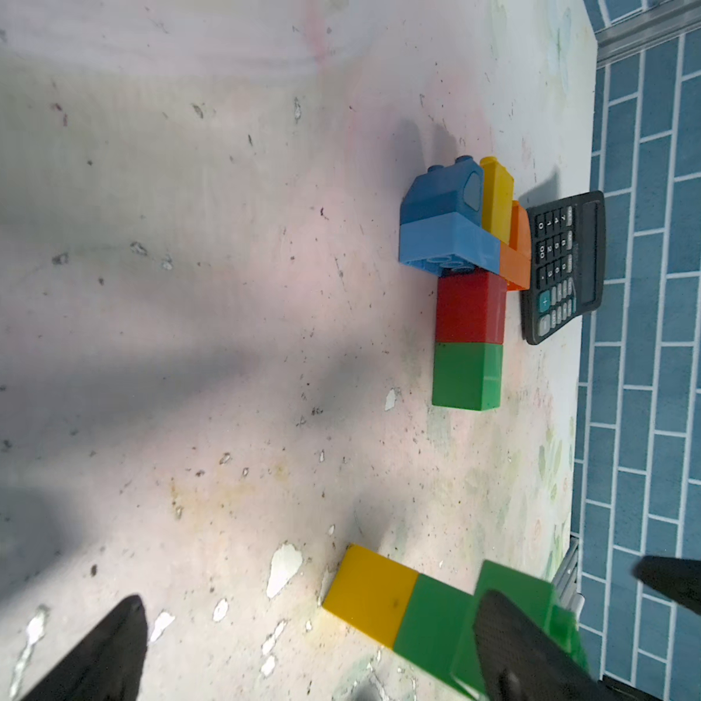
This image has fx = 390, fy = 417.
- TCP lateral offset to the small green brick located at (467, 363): Right: 9.4 cm
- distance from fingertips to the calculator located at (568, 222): 43.2 cm
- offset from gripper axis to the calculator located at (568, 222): Right: 25.4 cm, then up: 4.0 cm
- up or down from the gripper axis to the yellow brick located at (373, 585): Down
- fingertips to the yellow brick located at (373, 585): 9.6 cm
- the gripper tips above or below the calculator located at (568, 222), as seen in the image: Below
